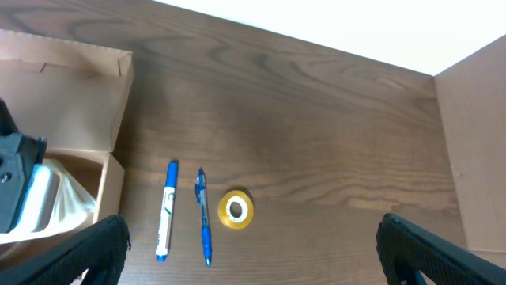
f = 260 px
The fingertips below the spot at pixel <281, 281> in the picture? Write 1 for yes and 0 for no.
0
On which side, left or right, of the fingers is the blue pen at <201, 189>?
Left
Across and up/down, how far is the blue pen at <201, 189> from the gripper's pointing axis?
8.0 cm to the left, 16.6 cm down
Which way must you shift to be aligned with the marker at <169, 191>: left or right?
Left
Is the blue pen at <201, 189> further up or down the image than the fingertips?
Up
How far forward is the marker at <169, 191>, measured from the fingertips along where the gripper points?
24.4 cm
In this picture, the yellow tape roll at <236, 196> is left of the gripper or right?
Left
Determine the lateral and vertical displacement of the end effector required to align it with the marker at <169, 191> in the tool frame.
12.3 cm to the left, 15.5 cm down
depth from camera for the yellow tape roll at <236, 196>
40.3 cm
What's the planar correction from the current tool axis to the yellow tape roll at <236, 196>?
2.5 cm to the left, 17.5 cm down
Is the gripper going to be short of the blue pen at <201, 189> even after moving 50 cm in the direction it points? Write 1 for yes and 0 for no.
0
